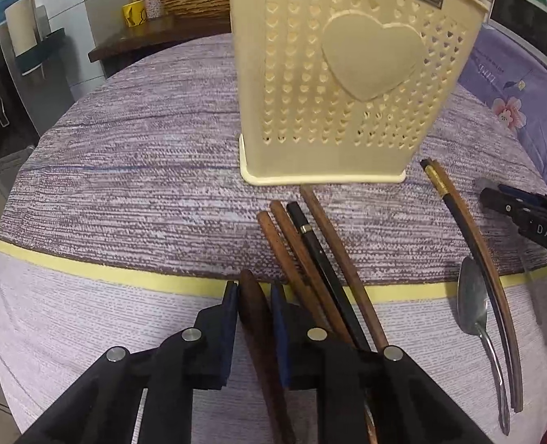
> Which one is deeper in the image, the dark wooden-handled utensil at 262,362 or pixel 339,264?
Pixel 339,264
> does the cream perforated utensil holder at 348,86 sit further than 7.4 cm away from the lens
Yes
> Distance of pixel 91,204 from the lens?
Around 15.6 cm
